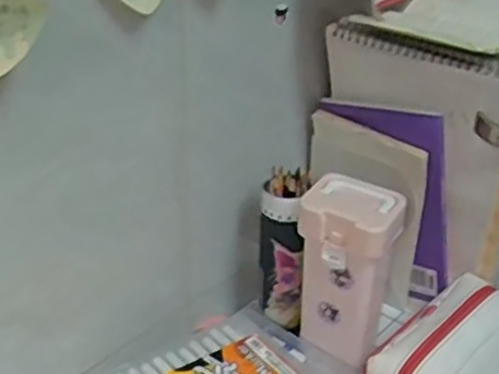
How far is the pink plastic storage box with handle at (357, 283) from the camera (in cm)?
66.1
